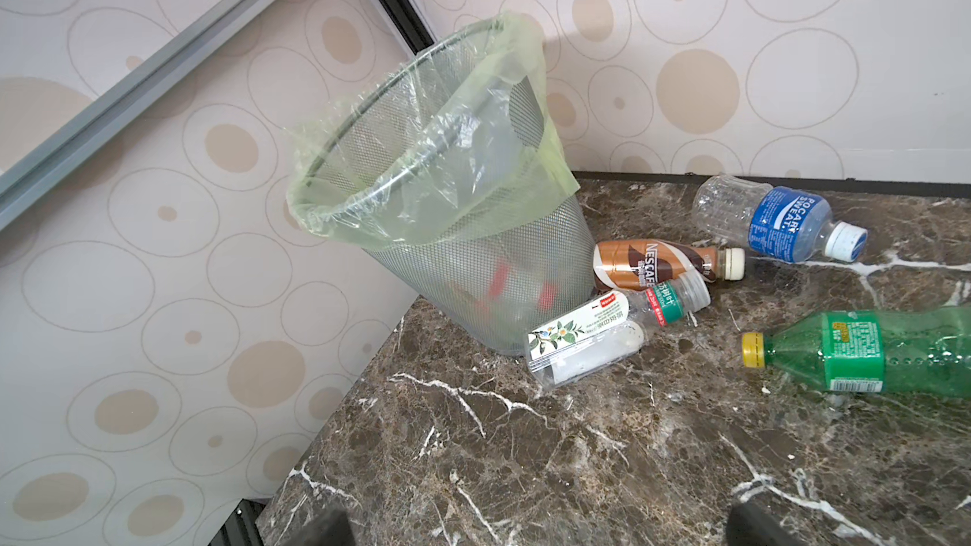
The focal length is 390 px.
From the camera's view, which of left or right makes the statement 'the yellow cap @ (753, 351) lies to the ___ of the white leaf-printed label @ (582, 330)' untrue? Left
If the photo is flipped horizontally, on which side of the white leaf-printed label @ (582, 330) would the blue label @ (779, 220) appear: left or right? Left
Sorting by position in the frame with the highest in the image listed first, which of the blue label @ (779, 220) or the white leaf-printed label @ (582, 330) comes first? The blue label
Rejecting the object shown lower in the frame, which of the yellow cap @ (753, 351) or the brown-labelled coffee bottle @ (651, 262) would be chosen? The brown-labelled coffee bottle
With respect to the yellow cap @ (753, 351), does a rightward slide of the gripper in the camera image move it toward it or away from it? Toward it
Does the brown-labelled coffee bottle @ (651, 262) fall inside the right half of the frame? Yes
